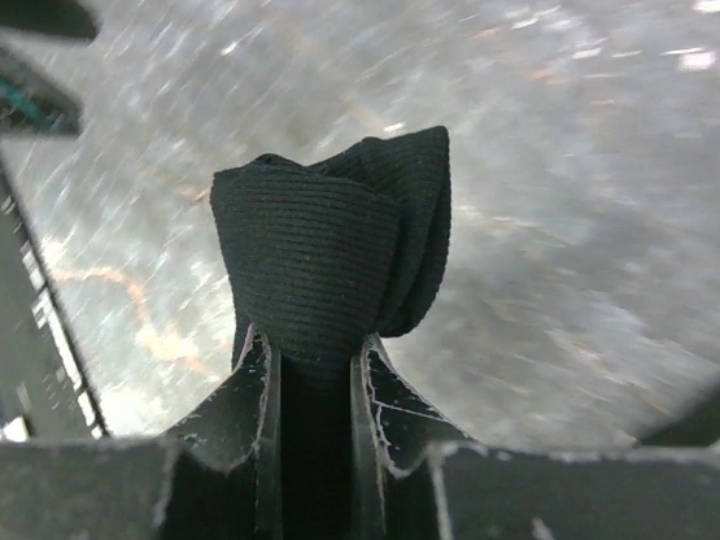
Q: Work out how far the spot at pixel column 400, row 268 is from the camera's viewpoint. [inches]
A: 5.1
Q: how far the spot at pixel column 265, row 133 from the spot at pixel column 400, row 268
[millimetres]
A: 184
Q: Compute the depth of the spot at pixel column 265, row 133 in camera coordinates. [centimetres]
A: 29.0
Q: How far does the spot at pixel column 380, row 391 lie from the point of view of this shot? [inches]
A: 3.8
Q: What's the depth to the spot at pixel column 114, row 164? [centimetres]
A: 31.4
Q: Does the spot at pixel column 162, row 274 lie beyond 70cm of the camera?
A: no
